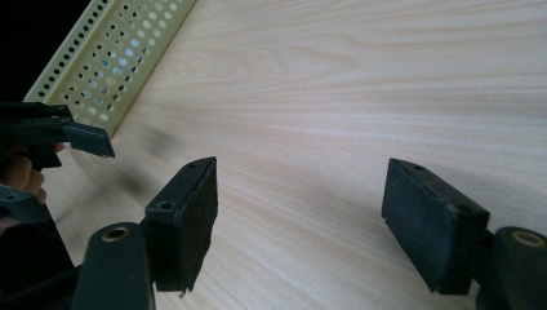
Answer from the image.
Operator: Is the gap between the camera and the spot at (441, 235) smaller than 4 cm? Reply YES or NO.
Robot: NO.
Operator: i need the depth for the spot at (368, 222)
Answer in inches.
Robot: Approx. 5.0 in.
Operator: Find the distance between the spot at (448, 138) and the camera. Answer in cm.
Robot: Approx. 12.2 cm.
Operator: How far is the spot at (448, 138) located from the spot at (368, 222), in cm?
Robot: Approx. 5.1 cm.
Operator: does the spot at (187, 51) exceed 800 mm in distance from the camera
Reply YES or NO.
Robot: NO.
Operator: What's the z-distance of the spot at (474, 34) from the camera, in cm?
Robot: Approx. 13.5 cm.
